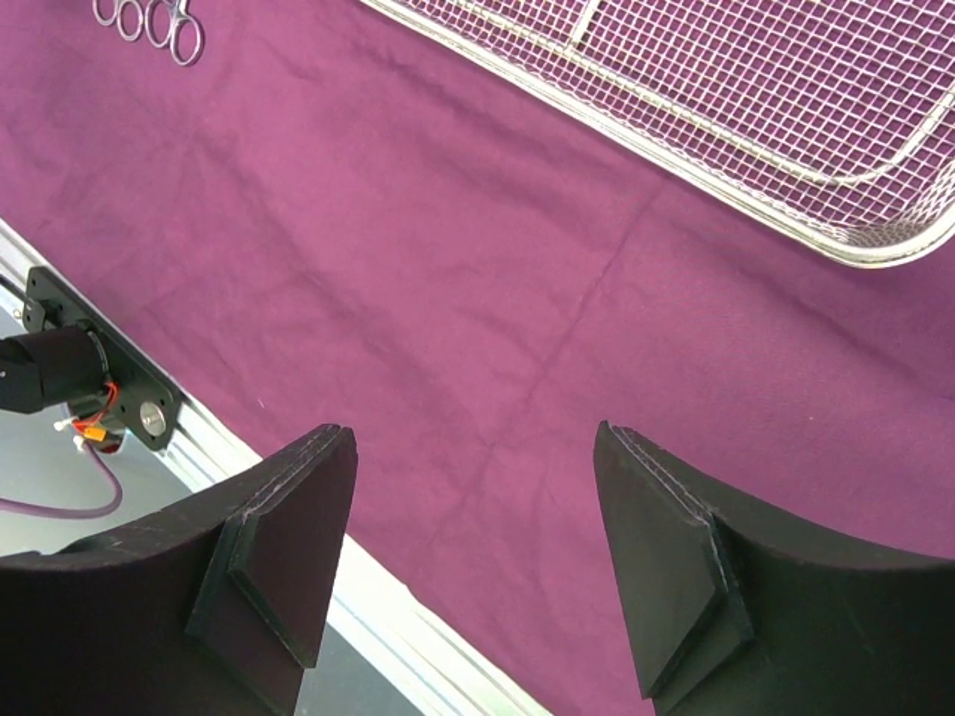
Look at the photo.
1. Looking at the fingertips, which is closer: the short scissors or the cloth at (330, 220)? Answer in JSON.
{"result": "cloth"}
